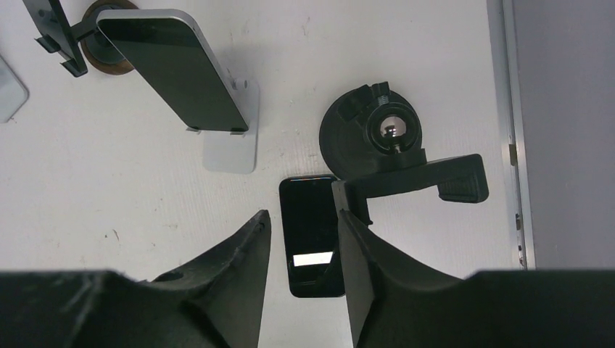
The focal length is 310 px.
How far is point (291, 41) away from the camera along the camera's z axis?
36.0 cm

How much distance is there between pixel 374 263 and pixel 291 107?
1.002 ft

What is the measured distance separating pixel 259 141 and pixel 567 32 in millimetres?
319

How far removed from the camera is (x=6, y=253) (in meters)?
0.449

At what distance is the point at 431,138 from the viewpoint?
34.7 centimetres

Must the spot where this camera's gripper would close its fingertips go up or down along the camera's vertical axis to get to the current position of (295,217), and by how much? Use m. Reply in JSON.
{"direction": "down", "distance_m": 0.031}

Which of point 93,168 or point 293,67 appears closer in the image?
point 293,67

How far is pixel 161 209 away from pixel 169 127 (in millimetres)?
107

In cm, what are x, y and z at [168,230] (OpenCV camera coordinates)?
(-18.2, 7.0, 40.7)

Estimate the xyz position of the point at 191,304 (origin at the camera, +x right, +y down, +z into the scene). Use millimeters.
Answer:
(-18, 19, 47)

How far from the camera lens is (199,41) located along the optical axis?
212mm

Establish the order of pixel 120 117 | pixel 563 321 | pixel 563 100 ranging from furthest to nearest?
pixel 120 117 > pixel 563 100 > pixel 563 321

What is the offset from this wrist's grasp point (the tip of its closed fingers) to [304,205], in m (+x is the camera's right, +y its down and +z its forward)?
(-0.002, 0.016, 0.219)

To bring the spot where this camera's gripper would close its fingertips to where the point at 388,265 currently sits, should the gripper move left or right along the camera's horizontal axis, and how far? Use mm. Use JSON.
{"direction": "right", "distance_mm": 22}

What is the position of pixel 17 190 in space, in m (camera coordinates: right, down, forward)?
(-0.408, 0.019, 0.436)

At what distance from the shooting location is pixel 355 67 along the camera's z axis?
352 mm

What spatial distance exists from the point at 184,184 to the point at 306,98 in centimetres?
18.8

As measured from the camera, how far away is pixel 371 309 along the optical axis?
2.87 inches

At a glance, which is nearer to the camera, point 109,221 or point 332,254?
point 332,254

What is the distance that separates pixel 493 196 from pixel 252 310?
333 millimetres

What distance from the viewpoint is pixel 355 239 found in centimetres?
10.2

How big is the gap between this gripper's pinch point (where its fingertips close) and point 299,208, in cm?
22.2

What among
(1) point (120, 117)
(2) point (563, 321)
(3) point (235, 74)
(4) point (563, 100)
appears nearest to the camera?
(2) point (563, 321)

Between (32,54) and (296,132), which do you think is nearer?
(296,132)

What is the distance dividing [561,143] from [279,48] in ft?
1.018

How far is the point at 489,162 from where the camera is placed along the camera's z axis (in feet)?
1.116

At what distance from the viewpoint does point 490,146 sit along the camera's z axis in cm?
33.9
